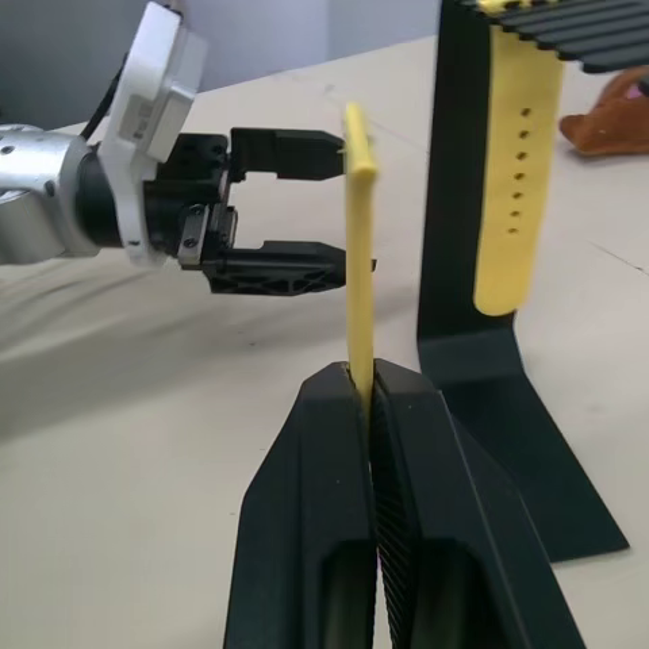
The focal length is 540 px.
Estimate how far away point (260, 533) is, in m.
0.06
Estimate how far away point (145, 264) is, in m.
0.27
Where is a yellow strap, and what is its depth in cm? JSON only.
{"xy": [526, 73], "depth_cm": 15.9}
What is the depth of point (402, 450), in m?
0.07
